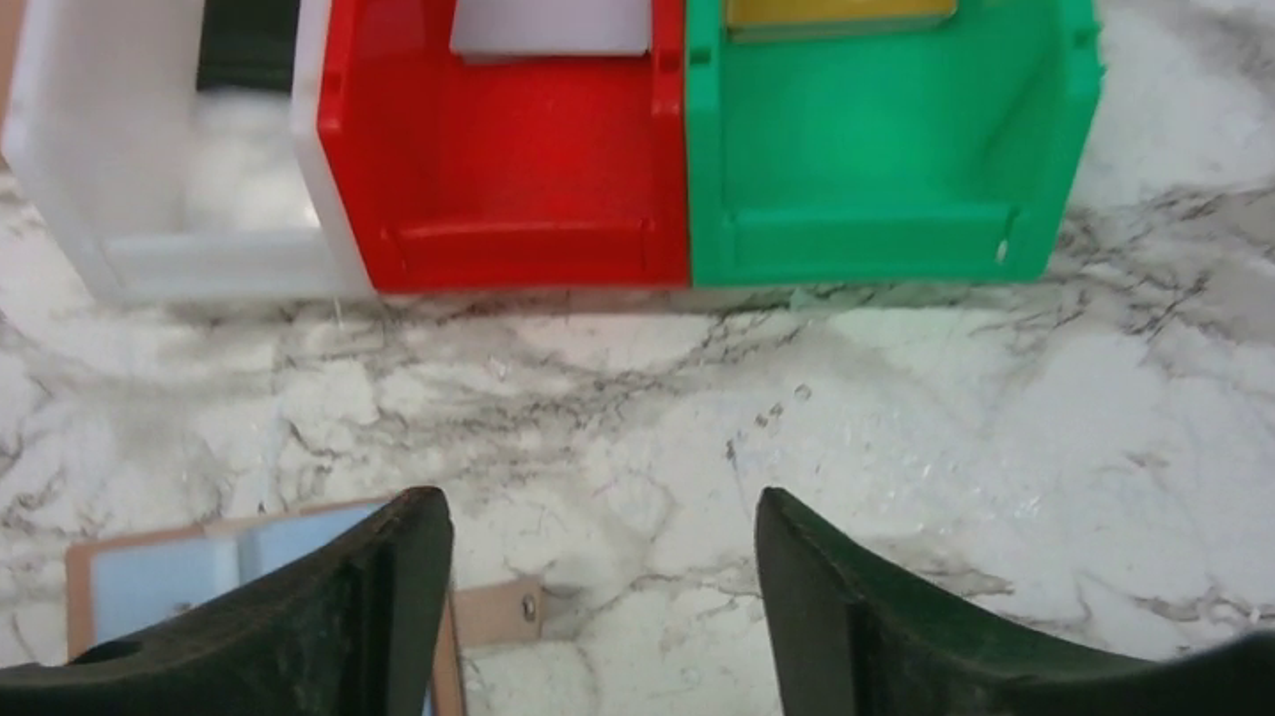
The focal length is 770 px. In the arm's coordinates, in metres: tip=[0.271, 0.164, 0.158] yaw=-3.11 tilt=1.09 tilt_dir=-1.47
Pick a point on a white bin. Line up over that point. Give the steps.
White bin: pixel (98, 137)
Spot straight below the gripper: (674, 537)
Error right in the picture ≈ -0.216 m
Error up in the picture ≈ 0.156 m
Picture right, in the arm's axes = (cos(yaw), sin(yaw)) = (cos(-3.11), sin(-3.11)) = (-1.000, -0.032)
Picture up, in the arm's axes = (-sin(yaw), cos(yaw)) = (0.032, -1.000)
Move = error right × picture right + error up × picture up = -0.216 × (-1.000, -0.032) + 0.156 × (0.032, -1.000) = (0.221, -0.149) m
Target = tip + move = (0.271, 0.164) + (0.221, -0.149) = (0.492, 0.015) m
Distance to move = √(0.221² + (-0.149)²) = 0.267 m
Already lined up (within 0.02 m)? 0.267 ≥ 0.02, so no
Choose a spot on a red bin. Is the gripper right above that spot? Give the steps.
Red bin: pixel (504, 163)
Spot straight below the gripper: (674, 537)
Error right in the picture ≈ -0.066 m
Error up in the picture ≈ 0.155 m
Picture right, in the arm's axes = (cos(yaw), sin(yaw)) = (cos(-3.11), sin(-3.11)) = (-1.000, -0.032)
Picture up, in the arm's axes = (-sin(yaw), cos(yaw)) = (0.032, -1.000)
Move = error right × picture right + error up × picture up = -0.066 × (-1.000, -0.032) + 0.155 × (0.032, -1.000) = (0.071, -0.153) m
Target = tip + move = (0.271, 0.164) + (0.071, -0.153) = (0.342, 0.011) m
Distance to move = √(0.071² + (-0.153)²) = 0.169 m
Lined up (within 0.02 m)? 0.169 ≥ 0.02, so no
